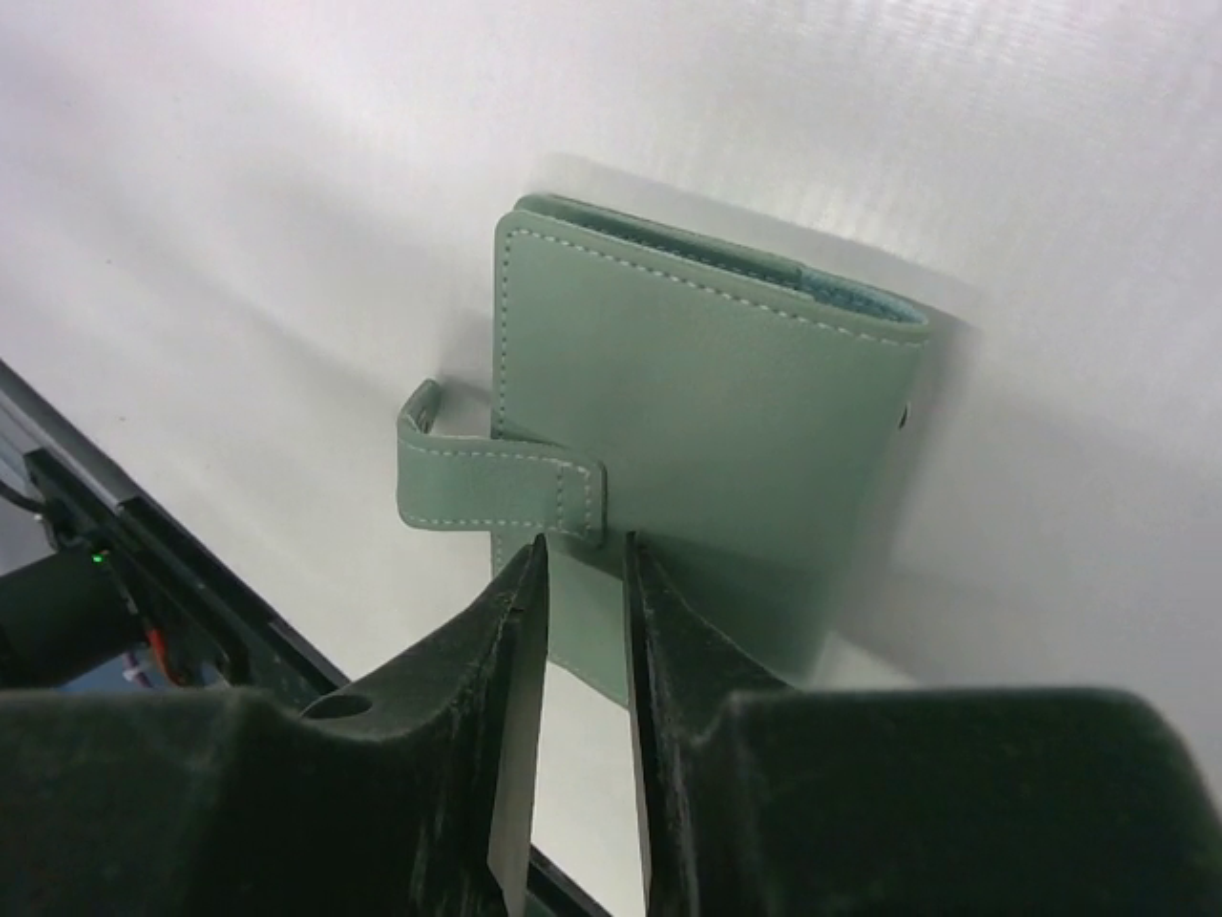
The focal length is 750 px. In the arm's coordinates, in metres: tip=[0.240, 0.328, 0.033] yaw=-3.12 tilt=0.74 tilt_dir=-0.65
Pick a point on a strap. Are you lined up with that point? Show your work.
Strap: at (461, 482)
Where the gripper would land if it went straight down: (592, 556)
Gap right in the image ≈ -0.024 m
Gap up in the image ≈ 0.015 m
Image right, in the arm's axes = (cos(yaw), sin(yaw)) = (cos(-3.12), sin(-3.12)) = (-1.000, -0.022)
Image up, in the arm's axes = (-sin(yaw), cos(yaw)) = (0.022, -1.000)
Move = gap right × image right + gap up × image up = -0.024 × (-1.000, -0.022) + 0.015 × (0.022, -1.000) = (0.024, -0.014) m
New position = tip + move = (0.240, 0.328) + (0.024, -0.014) = (0.264, 0.314) m
Distance to move = √(0.024² + (-0.014)²) = 0.028 m
Lined up (within 0.02 m)? 0.028 ≥ 0.02, so no
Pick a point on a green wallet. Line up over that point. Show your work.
Green wallet: at (701, 392)
Where the gripper would land if it went straight down: (592, 556)
Gap right in the image ≈ 0.022 m
Gap up in the image ≈ 0.039 m
Image right, in the arm's axes = (cos(yaw), sin(yaw)) = (cos(-3.12), sin(-3.12)) = (-1.000, -0.022)
Image up, in the arm's axes = (-sin(yaw), cos(yaw)) = (0.022, -1.000)
Move = gap right × image right + gap up × image up = 0.022 × (-1.000, -0.022) + 0.039 × (0.022, -1.000) = (-0.021, -0.039) m
New position = tip + move = (0.240, 0.328) + (-0.021, -0.039) = (0.219, 0.289) m
Distance to move = √((-0.021)² + (-0.039)²) = 0.044 m
Lined up to begin with (within 0.02 m)? 0.044 ≥ 0.02, so no
